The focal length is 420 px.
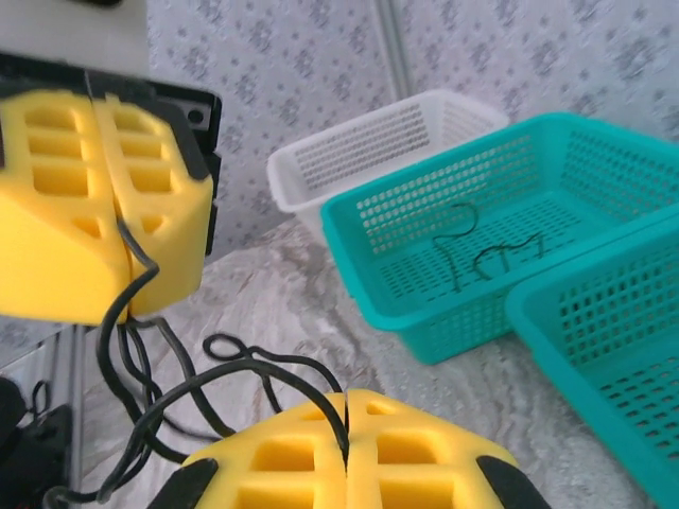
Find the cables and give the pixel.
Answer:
(110, 318)

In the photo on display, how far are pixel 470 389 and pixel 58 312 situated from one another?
0.365m

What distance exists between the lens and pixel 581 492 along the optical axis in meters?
0.293

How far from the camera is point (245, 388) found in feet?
1.539

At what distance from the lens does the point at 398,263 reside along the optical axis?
0.558 metres

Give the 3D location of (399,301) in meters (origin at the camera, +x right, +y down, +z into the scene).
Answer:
(0.071, 0.056, 0.501)

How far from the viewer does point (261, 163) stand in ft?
2.492

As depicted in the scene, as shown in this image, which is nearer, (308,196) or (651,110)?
(651,110)

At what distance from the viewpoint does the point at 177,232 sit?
0.096 meters

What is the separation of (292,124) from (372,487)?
76.0cm

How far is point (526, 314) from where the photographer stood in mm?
311

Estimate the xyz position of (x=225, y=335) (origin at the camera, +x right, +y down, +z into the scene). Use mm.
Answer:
(-152, 106, 545)

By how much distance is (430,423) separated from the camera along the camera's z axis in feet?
0.244

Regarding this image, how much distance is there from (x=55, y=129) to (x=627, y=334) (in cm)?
41.2

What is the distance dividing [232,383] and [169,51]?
1.629 ft

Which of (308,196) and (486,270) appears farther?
(308,196)

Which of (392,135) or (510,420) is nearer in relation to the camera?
(510,420)

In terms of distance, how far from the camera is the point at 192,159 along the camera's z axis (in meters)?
0.116
